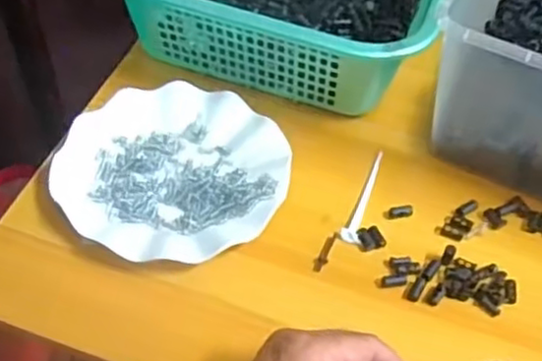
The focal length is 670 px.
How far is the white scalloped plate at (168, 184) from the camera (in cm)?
55.4
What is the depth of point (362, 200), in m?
0.56
